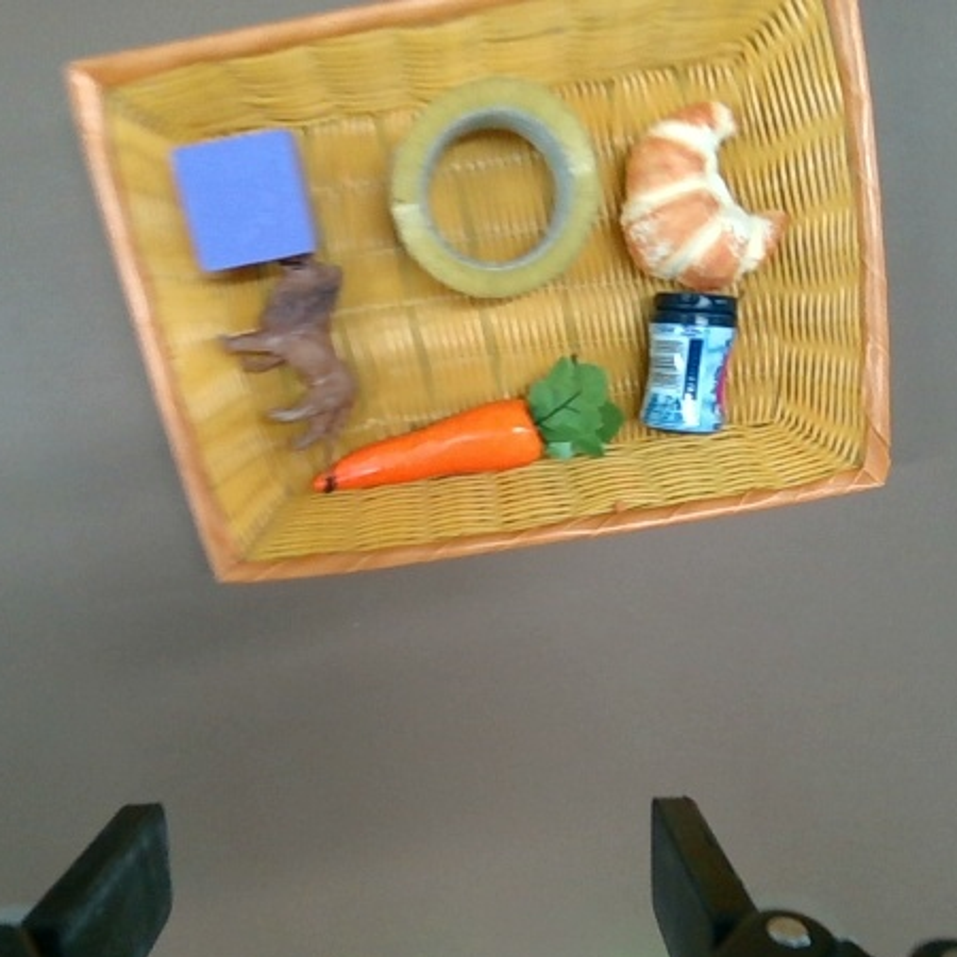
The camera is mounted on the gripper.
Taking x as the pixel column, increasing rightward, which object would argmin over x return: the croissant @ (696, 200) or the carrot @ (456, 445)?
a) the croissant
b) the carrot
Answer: b
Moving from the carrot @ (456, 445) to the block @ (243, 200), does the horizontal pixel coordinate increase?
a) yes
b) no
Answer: b
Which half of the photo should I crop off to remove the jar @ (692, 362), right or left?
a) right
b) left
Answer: a
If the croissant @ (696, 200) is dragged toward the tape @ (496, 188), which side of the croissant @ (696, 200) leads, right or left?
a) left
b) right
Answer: a
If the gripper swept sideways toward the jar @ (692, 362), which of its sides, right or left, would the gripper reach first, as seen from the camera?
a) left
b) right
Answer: a
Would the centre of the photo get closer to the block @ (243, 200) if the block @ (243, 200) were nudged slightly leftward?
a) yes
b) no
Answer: b
